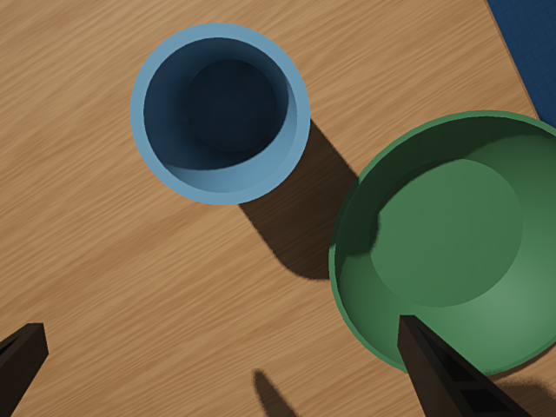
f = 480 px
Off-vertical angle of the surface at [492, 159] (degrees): 47
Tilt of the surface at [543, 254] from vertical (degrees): 44
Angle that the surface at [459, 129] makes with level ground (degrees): 53
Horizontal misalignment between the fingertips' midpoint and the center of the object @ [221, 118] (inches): 2
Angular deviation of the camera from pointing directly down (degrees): 15
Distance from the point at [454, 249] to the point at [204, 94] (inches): 5
